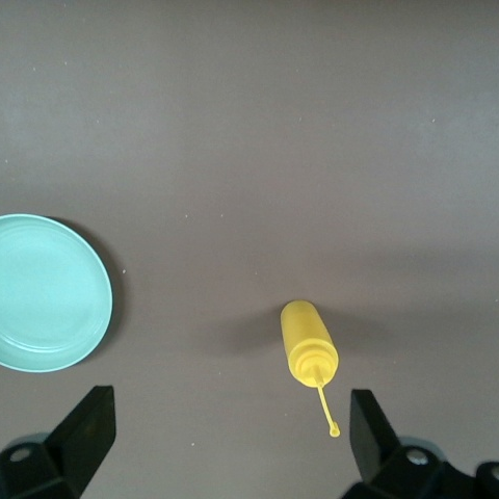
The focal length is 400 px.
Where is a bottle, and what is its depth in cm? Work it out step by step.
Location: (309, 343)
Edge pixels: (291, 373), (338, 364)
Span in pixels = √((338 − 291)² + (373 − 364)²) = 48 px
Real span ≈ 4.5 cm
Depth = focal length × real span / span in pixels = 400 × 4.5 / 48 = 37.5 cm
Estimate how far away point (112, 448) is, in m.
0.548
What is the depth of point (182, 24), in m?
0.453
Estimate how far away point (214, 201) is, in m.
0.490
